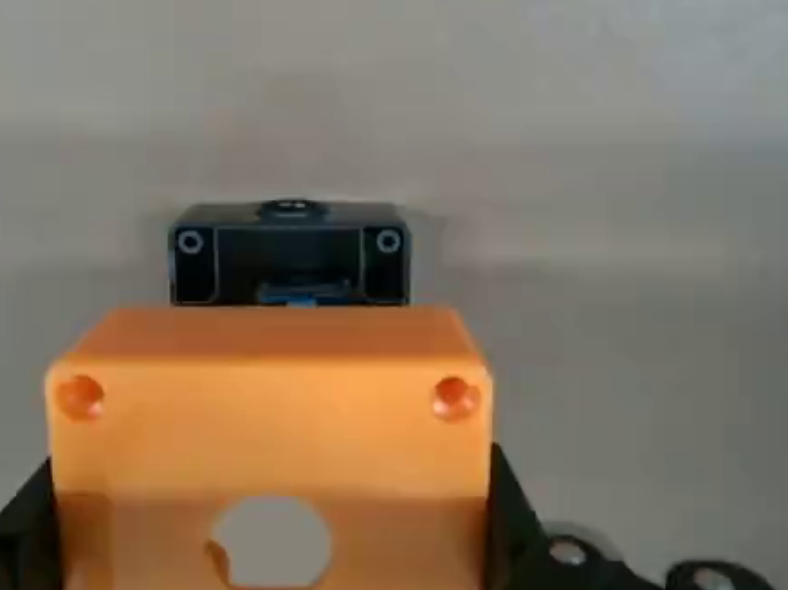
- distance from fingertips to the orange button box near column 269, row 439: 4 cm
